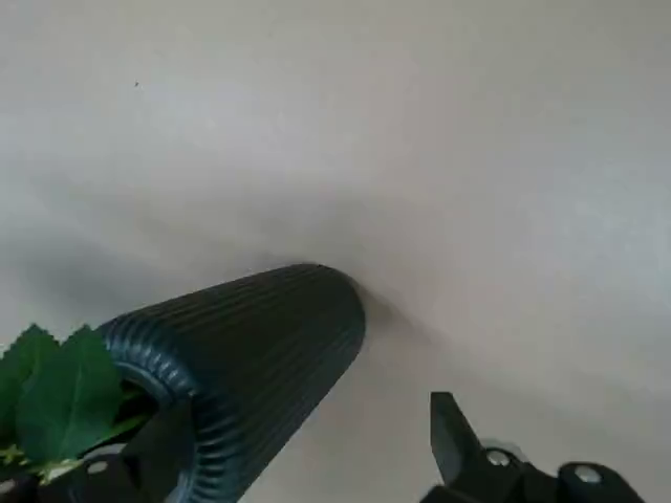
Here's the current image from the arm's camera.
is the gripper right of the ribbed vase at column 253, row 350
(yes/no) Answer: Yes.
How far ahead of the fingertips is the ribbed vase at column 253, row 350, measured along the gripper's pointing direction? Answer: The ribbed vase at column 253, row 350: 0.024 meters.
